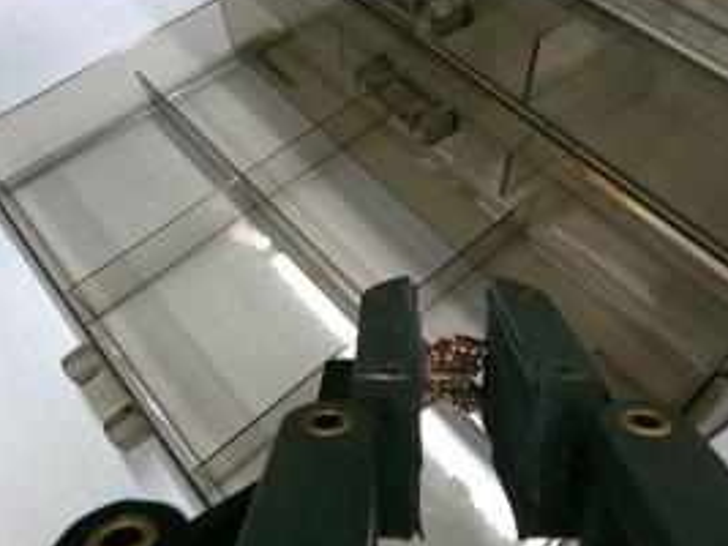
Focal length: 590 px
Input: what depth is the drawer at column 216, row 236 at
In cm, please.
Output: 21.1 cm
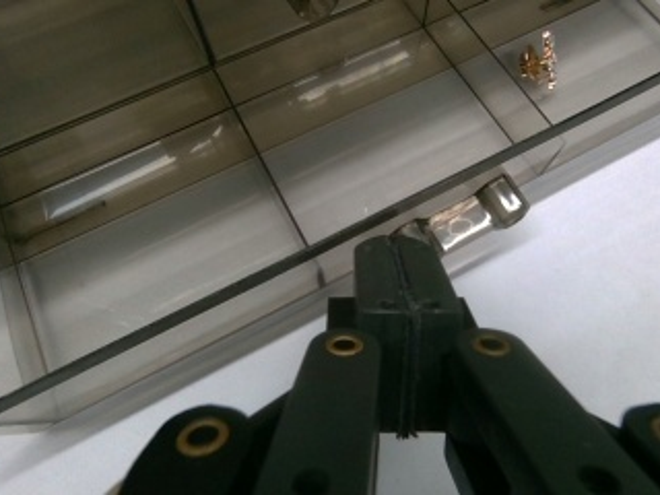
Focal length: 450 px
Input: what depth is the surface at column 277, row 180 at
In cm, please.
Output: 13.7 cm
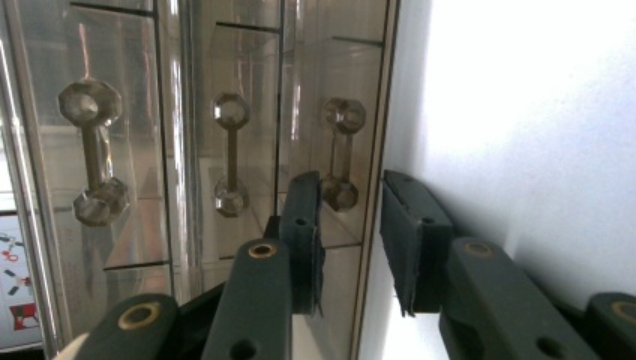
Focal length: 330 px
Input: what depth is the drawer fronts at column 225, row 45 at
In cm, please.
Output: 9.0 cm
